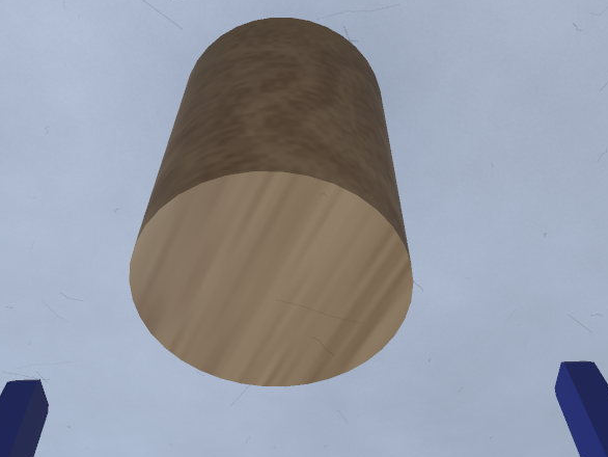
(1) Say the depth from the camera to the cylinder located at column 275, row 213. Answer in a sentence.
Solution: It's roughly 147 mm from the lens.
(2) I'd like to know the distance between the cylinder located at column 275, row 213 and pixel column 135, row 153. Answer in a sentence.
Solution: They're about 105 mm apart.
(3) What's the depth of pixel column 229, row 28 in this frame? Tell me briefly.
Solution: 211 mm, roughly.
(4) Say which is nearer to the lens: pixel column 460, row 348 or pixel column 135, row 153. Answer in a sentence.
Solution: Pixel column 135, row 153 is nearer the lens.
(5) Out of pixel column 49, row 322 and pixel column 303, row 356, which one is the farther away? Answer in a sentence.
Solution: Pixel column 49, row 322 is the more distant one.
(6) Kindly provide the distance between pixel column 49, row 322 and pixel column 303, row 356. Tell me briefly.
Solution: Best guess: 150 mm.
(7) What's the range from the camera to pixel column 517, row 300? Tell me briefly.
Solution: 274 mm from the camera.
